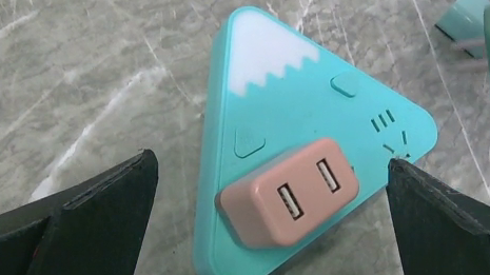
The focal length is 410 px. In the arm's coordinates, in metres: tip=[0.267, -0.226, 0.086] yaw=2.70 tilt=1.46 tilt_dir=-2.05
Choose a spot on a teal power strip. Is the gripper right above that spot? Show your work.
Teal power strip: pixel (282, 93)
Where the gripper would land: (270, 165)
Gap right in the image ~ 0.012 m
Gap up in the image ~ 0.052 m
Image right, in the arm's axes = (cos(yaw), sin(yaw)) = (cos(2.70), sin(2.70)) = (-0.904, 0.427)
Image up, in the arm's axes = (-sin(yaw), cos(yaw)) = (-0.427, -0.904)
Move = gap right * image right + gap up * image up = 0.012 * (-0.904, 0.427) + 0.052 * (-0.427, -0.904) = (-0.033, -0.042) m
New position = tip + move = (0.267, -0.226) + (-0.033, -0.042) = (0.234, -0.268) m
Length of the move = sqrt((-0.033)**2 + (-0.042)**2) = 0.053 m
Lined up (within 0.02 m)? 0.053 >= 0.02, so no
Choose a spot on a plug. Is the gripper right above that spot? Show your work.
Plug: pixel (278, 203)
Where the gripper would land: (270, 165)
Gap right in the image ~ 0.001 m
Gap up in the image ~ -0.017 m
Image right, in the arm's axes = (cos(yaw), sin(yaw)) = (cos(2.70), sin(2.70)) = (-0.904, 0.427)
Image up, in the arm's axes = (-sin(yaw), cos(yaw)) = (-0.427, -0.904)
Move = gap right * image right + gap up * image up = 0.001 * (-0.904, 0.427) + (-0.017) * (-0.427, -0.904) = (0.006, 0.016) m
New position = tip + move = (0.267, -0.226) + (0.006, 0.016) = (0.273, -0.210) m
Length of the move = sqrt(0.006**2 + 0.016**2) = 0.017 m
Lined up (within 0.02 m)? 0.017 < 0.02, so yes
